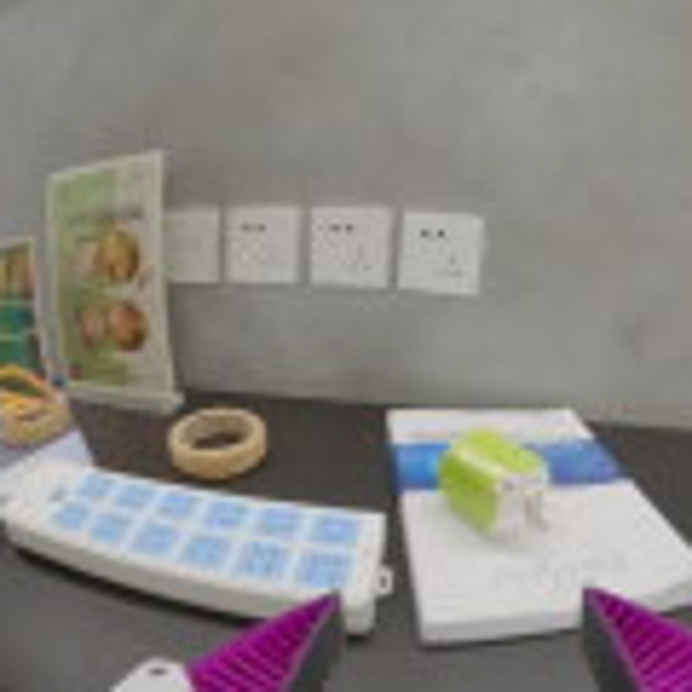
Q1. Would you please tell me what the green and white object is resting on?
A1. It is resting on a white book or booklet with a blue band.

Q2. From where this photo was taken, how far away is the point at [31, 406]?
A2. 49.0 cm.

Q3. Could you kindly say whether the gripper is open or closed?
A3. Open

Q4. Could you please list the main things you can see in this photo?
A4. Power strip, tape roll, green-and-white plug adapter, white book, sign, wall sockets

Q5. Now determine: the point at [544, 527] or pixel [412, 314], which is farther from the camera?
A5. Pixel [412, 314].

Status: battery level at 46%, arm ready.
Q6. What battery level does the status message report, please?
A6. 46%

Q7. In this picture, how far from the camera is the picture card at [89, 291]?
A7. 59.7 cm.

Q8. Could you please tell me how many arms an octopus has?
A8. An octopus has eight arms.

